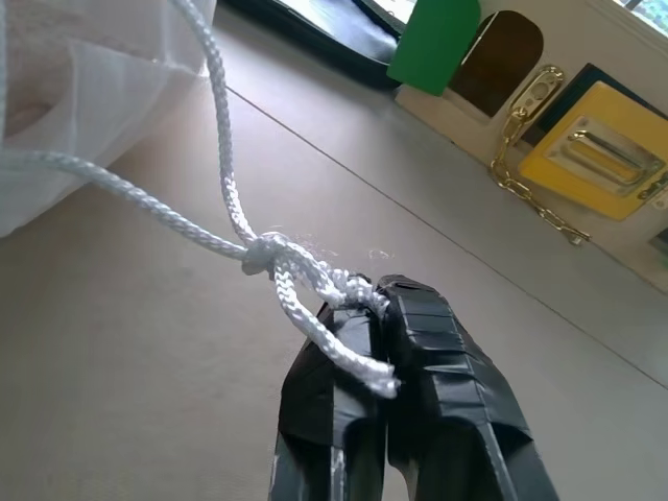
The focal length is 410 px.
(1) is the camera less than 6 centimetres away from the spot at pixel [239, 437]
Solution: No.
(2) Report the point-to-point distance between the spot at pixel [503, 380] and the spot at pixel [219, 437].
Solution: ~9.3 centimetres.
(3) Distance, the spot at pixel [508, 173] to the spot at pixel [91, 360]?
Solution: ~30.8 centimetres.
(4) Compare the depth of the spot at pixel [503, 380] and the spot at pixel [427, 163]; which is closer to the camera?
Solution: The spot at pixel [503, 380].
(5) Please give distance of the spot at pixel [418, 193] from the spot at pixel [239, 437].
Solution: ~18.6 centimetres.
(6) depth check: the spot at pixel [91, 360] vs the spot at pixel [418, 193], which is farther
Solution: The spot at pixel [418, 193].
(7) i need the depth for the spot at pixel [508, 173]
Solution: ~32.5 centimetres.
(8) Compute the depth of the spot at pixel [219, 437] in camera coordinates.
Solution: ~12.4 centimetres.
